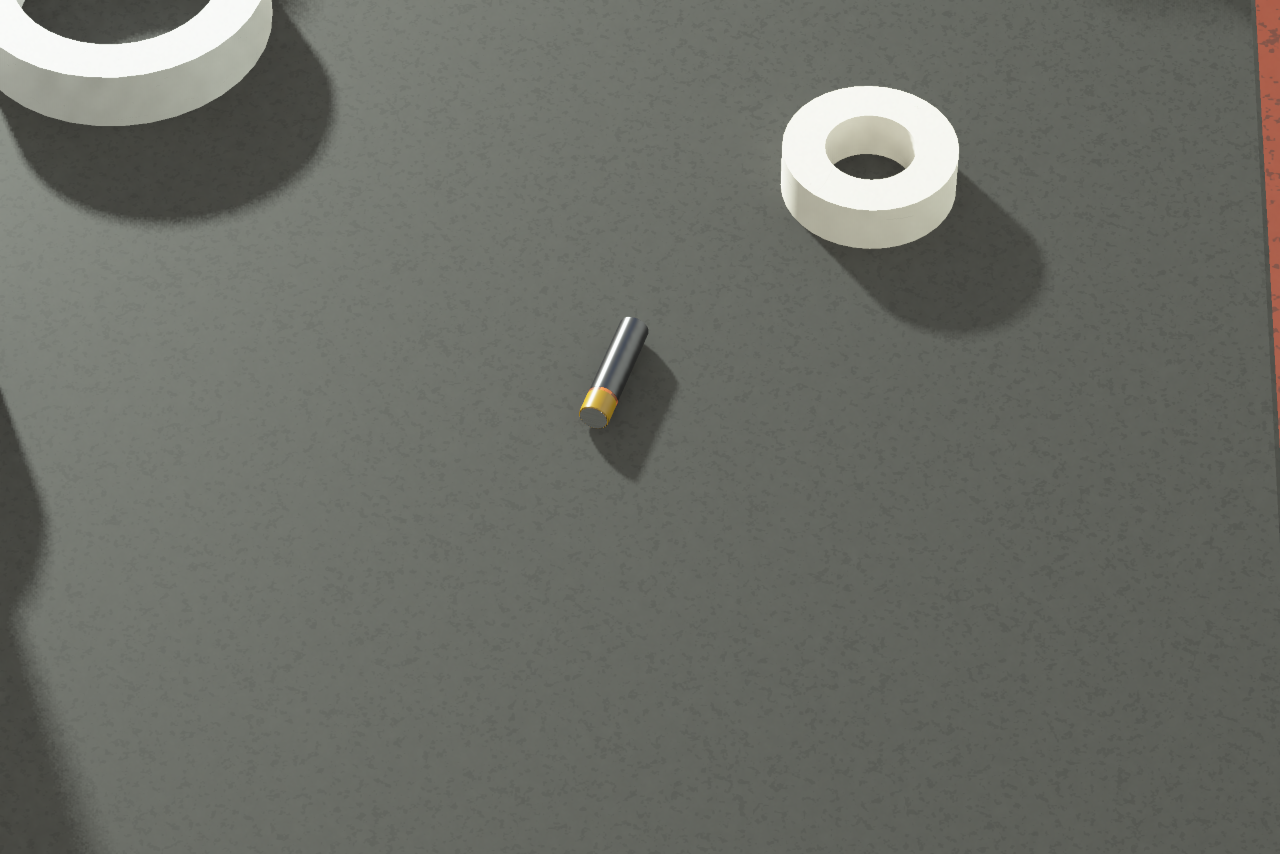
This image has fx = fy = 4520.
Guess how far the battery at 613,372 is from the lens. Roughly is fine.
5 feet

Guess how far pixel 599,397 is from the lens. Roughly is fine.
5 feet

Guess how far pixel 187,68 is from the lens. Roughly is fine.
5 feet

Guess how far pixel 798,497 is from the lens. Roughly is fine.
5 feet

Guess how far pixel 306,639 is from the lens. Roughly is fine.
5 feet

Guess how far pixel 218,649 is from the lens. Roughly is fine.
5 feet

